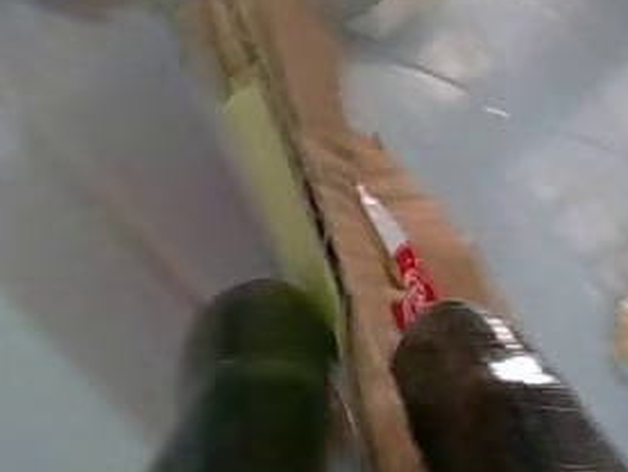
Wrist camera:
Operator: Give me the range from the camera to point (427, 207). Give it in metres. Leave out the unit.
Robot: 0.167
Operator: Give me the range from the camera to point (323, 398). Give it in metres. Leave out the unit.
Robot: 0.082
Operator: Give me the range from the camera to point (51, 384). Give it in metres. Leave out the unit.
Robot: 0.124
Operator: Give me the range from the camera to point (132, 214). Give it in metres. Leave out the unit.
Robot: 0.149
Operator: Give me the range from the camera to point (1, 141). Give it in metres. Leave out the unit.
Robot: 0.140
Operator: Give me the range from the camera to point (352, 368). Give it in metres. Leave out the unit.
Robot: 0.103
